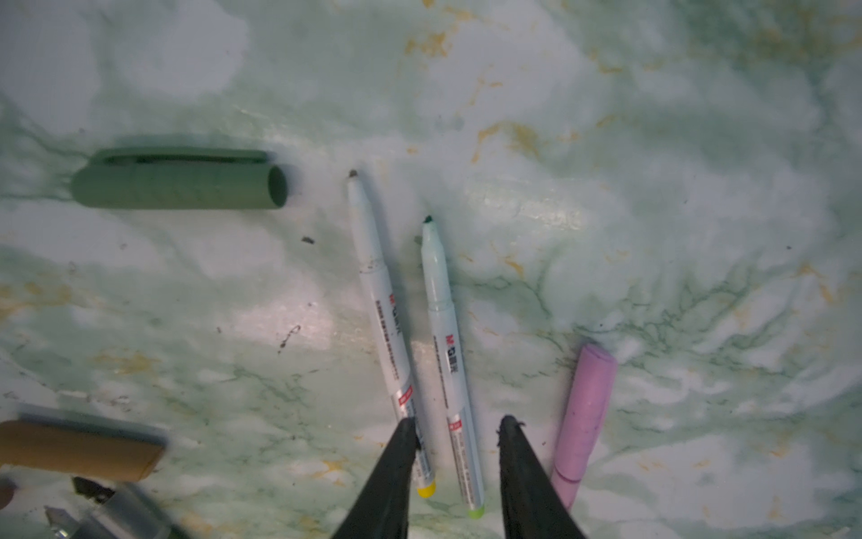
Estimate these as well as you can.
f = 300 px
Q1. In this photo, which edge of the pink pen seen at (x=597, y=364) faces toward the white pen seen at (x=366, y=240): right or left?
A1. left

Q2. Approaching the pink pen seen at (x=597, y=364) to sweep it over to the white pen seen at (x=366, y=240): come at it from the right or left, in camera terms?
A2. right

